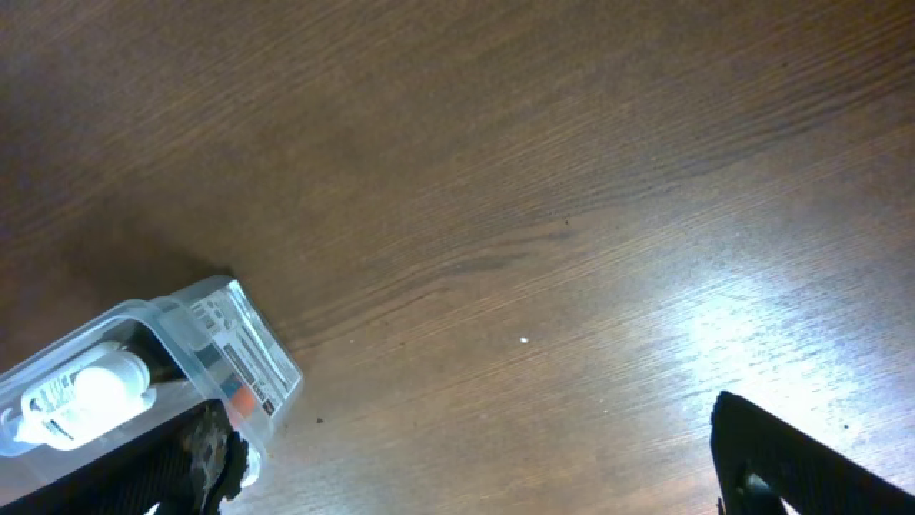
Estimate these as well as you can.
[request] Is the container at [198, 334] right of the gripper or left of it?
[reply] Left for the container at [198, 334].
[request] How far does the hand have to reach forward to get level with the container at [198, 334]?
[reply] Looks like 162 mm.
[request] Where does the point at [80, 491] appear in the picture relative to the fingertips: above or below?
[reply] In the picture, the point at [80, 491] is below the fingertips.
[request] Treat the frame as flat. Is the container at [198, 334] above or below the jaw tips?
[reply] The container at [198, 334] appears above the jaw tips in the frame.
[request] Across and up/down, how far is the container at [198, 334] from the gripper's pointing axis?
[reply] Shift 156 mm to the left and 88 mm down.
